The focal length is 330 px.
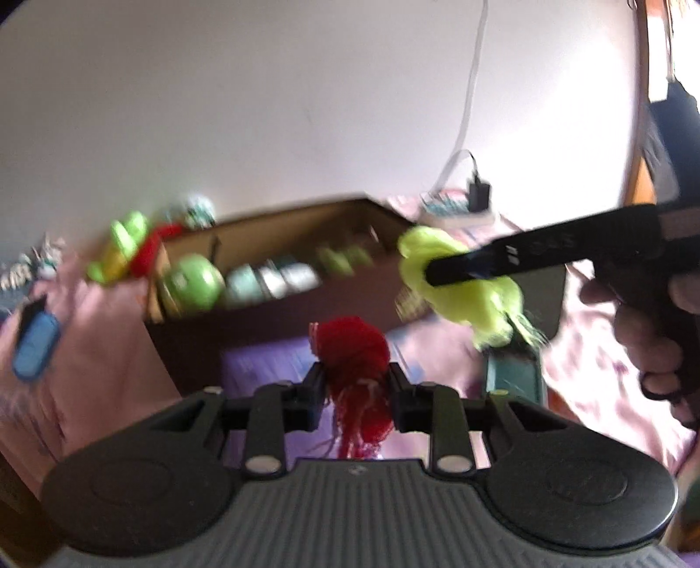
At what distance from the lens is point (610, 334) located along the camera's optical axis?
1.184ft

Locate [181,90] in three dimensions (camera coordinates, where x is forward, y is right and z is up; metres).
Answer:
(0.524, -0.386, 0.431)

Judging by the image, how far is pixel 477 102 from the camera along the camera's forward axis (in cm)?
74.8

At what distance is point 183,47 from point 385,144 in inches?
21.44

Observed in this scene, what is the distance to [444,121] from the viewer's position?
0.758 meters

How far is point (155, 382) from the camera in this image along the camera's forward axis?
31.7 centimetres

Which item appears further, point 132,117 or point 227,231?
point 132,117

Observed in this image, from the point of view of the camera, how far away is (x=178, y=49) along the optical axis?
18.43 inches

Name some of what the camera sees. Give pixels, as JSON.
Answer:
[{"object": "blue case", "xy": [35, 350]}]

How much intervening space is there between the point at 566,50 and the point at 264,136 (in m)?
1.032

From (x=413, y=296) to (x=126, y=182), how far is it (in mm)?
684

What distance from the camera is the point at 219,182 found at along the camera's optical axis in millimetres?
665

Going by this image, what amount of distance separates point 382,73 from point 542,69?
56.6 centimetres

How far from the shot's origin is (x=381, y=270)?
32.2 cm

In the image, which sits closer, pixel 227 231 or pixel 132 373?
pixel 132 373

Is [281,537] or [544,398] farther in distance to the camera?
[544,398]

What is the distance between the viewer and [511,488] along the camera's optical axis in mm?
50

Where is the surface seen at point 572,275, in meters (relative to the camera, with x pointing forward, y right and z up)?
(0.500, 0.381, 0.028)
